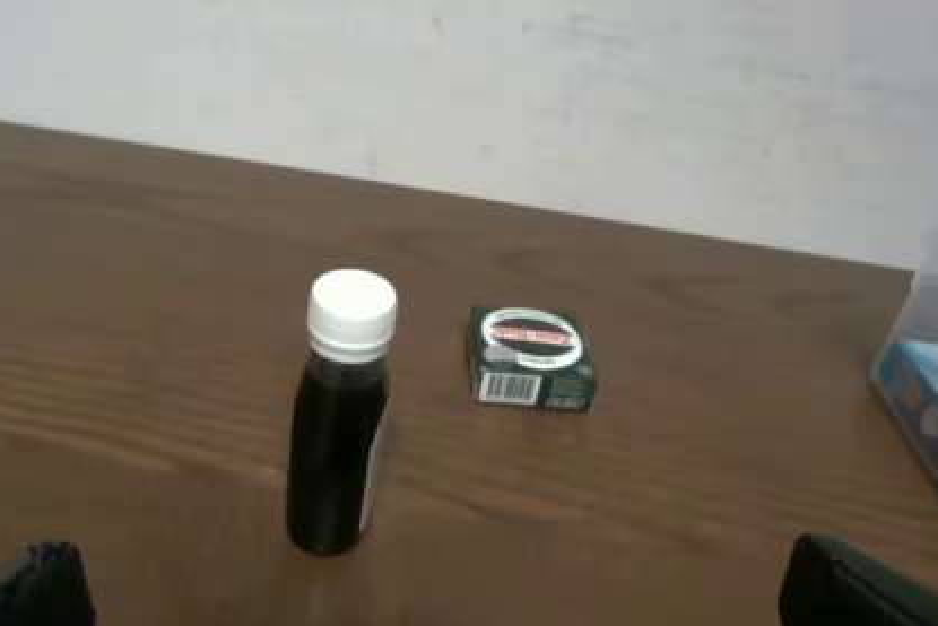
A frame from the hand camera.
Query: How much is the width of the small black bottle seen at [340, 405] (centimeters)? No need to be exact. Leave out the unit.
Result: 3
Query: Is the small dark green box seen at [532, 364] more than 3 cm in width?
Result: yes
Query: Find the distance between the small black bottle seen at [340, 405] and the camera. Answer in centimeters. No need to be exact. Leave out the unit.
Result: 26
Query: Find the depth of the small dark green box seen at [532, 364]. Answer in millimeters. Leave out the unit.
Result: 379
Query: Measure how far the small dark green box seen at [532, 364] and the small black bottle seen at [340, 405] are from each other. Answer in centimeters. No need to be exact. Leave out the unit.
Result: 15
